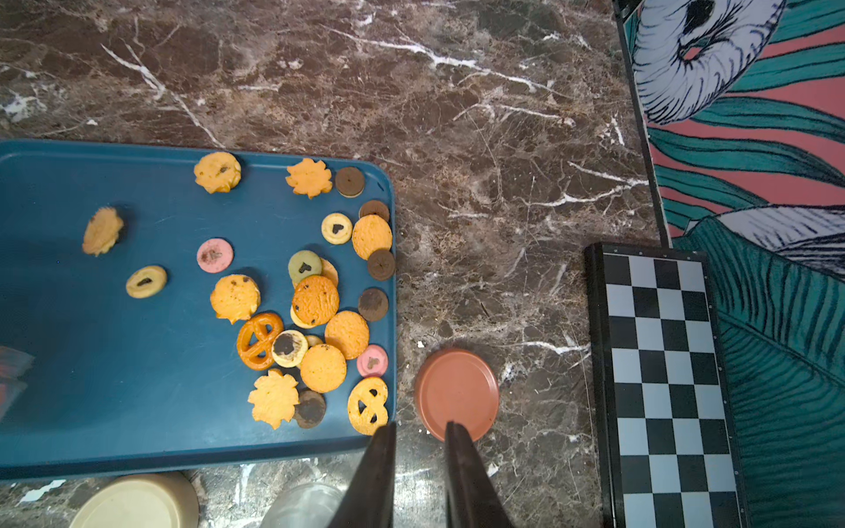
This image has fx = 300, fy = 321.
Query: the move, not forward, that aims the claw at the checkerboard near (667,448)? Measure in cm. Number only. Positive means right and down.
Result: 24.8, 19.1
Query: The brown lid near (456,387) right of the gripper?
Result: yes
Query: For the next grasp on the blue tray near (133,398), shift left or shift right?
Result: left
